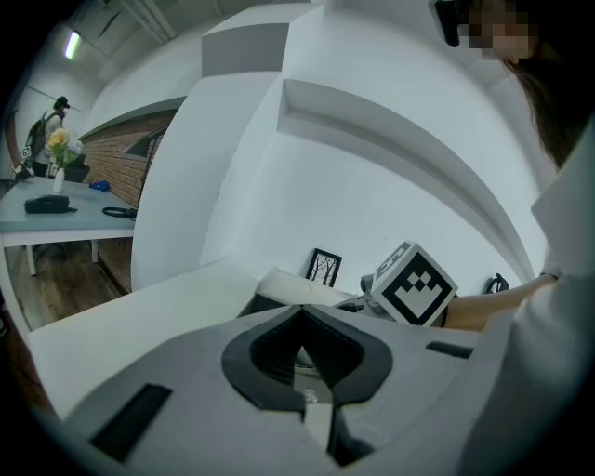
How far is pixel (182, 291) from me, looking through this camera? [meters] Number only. 0.231
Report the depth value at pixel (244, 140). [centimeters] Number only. 35.5
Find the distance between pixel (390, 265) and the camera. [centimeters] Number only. 12.6
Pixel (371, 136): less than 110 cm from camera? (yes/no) yes
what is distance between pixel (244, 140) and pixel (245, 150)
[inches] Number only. 1.3
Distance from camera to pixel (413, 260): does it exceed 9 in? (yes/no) no
